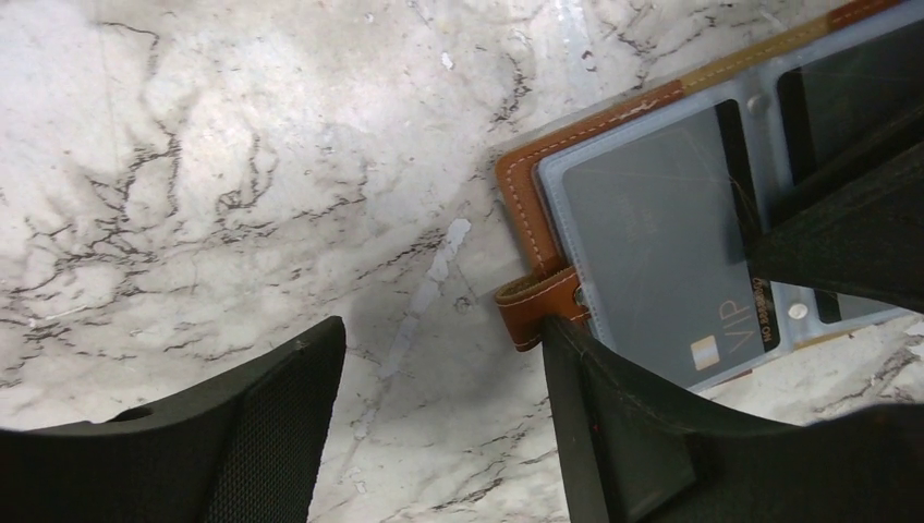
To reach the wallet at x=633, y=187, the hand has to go right.
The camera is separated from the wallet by 5.5 inches.
